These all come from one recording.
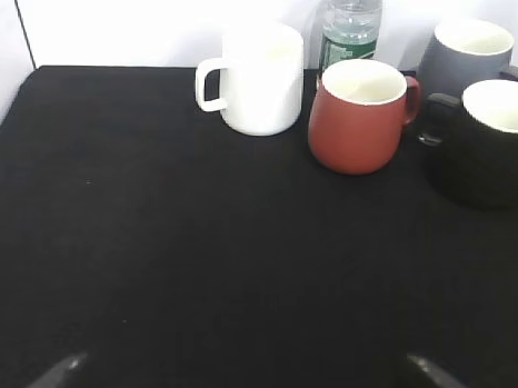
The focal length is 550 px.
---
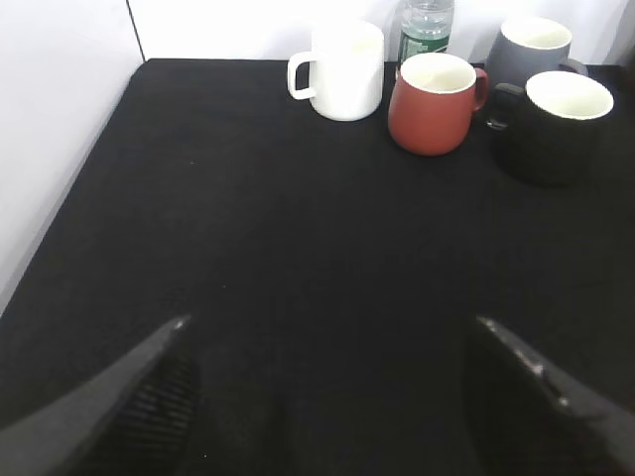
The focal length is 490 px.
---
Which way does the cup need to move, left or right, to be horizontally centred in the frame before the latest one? Left
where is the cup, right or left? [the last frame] Right
